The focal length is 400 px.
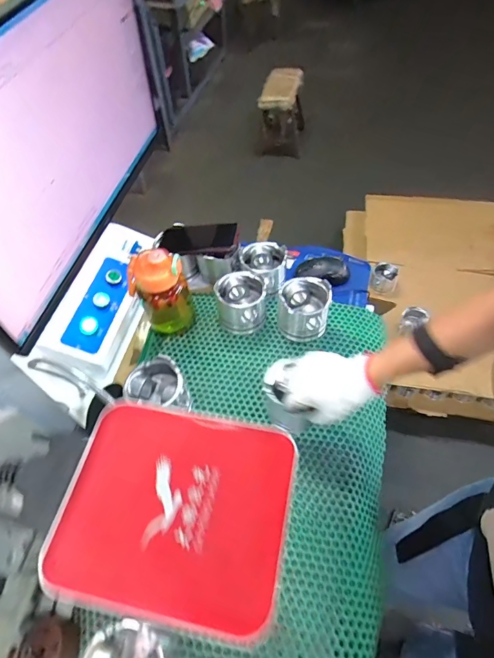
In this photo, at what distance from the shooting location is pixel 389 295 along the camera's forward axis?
5.271 feet

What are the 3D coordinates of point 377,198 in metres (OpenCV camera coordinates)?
(0.618, -0.615, 1.913)

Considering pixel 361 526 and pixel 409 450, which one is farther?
pixel 409 450

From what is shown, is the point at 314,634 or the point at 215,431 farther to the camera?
the point at 314,634

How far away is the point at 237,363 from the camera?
0.731 metres

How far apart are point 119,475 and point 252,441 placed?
0.076 meters

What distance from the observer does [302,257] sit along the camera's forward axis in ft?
2.966

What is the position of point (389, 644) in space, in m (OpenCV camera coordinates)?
(0.390, 0.864, 1.108)

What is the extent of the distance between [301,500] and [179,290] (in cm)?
39.6

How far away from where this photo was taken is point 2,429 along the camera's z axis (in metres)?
0.268

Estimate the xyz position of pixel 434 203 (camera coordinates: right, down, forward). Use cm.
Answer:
(86.0, -57.8, 185.8)

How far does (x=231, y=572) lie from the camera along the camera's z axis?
19.8 cm

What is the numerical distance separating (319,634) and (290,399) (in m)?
0.290

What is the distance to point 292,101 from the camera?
2.187 meters

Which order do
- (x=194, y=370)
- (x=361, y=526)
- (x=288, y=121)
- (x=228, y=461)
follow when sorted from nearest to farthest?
(x=228, y=461), (x=361, y=526), (x=194, y=370), (x=288, y=121)

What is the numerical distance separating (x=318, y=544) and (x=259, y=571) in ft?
1.347

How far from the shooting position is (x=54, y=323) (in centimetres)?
74.2

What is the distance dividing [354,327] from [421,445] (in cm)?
87.3

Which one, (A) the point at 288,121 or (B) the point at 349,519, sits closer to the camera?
(B) the point at 349,519

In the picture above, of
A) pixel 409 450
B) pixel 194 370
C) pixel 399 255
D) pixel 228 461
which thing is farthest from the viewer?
pixel 399 255

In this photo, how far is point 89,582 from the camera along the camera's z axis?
0.638ft

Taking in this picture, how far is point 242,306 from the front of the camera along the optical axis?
0.709 meters

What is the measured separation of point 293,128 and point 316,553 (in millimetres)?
2326
